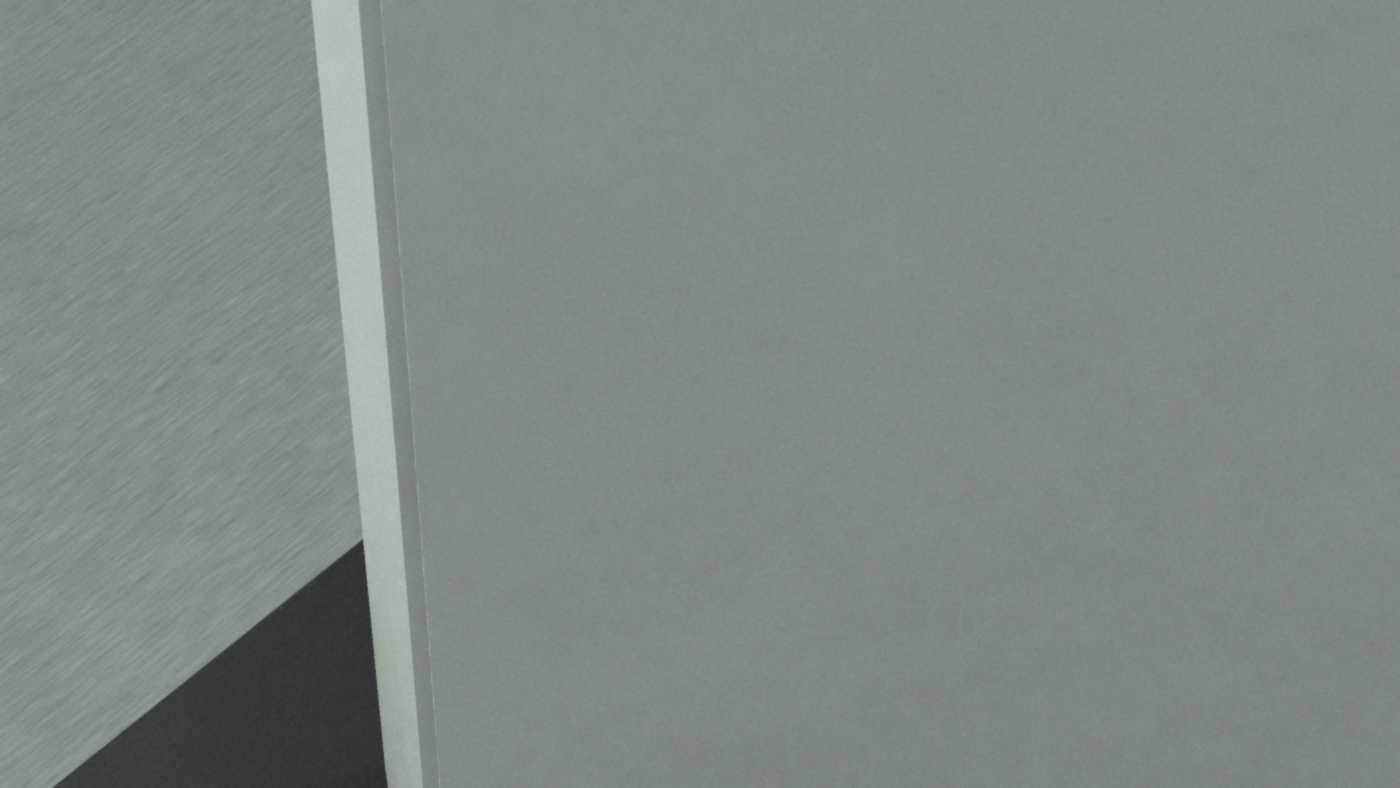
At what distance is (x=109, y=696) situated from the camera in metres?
2.49

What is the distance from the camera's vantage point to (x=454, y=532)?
847mm

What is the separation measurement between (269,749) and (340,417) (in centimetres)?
121.1

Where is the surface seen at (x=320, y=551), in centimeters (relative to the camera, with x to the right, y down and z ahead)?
(-25.7, 10.7, 256.0)

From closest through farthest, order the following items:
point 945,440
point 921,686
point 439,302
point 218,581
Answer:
point 439,302 → point 945,440 → point 921,686 → point 218,581

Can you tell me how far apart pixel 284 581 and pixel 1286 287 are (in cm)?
177.3

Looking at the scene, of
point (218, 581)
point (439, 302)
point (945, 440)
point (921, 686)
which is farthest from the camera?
point (218, 581)

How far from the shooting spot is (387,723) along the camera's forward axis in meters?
1.28

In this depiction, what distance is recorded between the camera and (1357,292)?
83.2 cm

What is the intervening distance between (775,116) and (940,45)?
0.04 m

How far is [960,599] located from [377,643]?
0.41 m

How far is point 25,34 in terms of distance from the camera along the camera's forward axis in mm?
2840

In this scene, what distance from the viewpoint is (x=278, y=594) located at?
2.54 meters

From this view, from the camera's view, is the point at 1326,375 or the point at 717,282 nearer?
the point at 717,282

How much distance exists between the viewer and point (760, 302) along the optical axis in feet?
2.62

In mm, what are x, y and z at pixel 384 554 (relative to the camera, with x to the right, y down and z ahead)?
(-86, 44, 1033)

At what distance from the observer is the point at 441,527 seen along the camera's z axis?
845 millimetres

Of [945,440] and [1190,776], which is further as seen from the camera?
[1190,776]

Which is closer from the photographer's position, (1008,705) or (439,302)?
(439,302)

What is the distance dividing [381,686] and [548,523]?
1.522ft

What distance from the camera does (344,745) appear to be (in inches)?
56.22

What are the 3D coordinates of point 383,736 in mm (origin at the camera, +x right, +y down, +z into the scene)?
(-116, 125, 1380)

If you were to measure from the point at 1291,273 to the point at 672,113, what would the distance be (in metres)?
0.16
